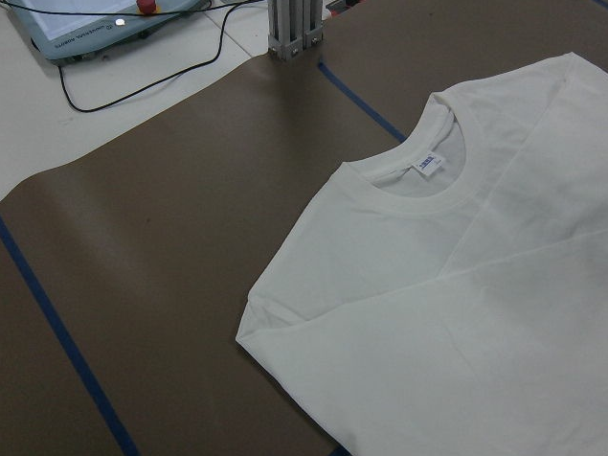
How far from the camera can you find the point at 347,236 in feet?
1.466

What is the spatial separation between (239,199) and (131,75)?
0.369 m

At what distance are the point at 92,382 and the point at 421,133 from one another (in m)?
0.418

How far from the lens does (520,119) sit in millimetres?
521

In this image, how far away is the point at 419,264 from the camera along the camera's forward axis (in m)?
0.432

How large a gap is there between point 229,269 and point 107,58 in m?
0.483

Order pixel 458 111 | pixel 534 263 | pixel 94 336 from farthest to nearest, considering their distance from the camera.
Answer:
pixel 458 111, pixel 534 263, pixel 94 336

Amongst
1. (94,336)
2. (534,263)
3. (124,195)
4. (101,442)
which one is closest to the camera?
(101,442)

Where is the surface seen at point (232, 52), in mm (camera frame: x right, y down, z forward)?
(-116, -284, 721)

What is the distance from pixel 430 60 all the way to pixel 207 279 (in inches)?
15.39

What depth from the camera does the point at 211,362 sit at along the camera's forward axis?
0.390 metres

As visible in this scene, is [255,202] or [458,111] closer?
[255,202]

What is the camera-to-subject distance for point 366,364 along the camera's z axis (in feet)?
1.270

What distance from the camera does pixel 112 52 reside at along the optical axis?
0.719 m

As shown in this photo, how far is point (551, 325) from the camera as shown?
0.402 meters

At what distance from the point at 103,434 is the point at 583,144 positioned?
0.565m

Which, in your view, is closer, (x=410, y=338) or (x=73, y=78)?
(x=410, y=338)

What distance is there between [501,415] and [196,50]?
662 mm

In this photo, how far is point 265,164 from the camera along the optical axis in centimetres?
49.0

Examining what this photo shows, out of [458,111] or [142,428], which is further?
[458,111]

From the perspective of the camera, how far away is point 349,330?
15.82 inches

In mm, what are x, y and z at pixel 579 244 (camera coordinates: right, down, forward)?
(274, 17, 440)

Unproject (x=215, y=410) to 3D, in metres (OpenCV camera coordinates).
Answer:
(-0.074, 0.152, 0.371)
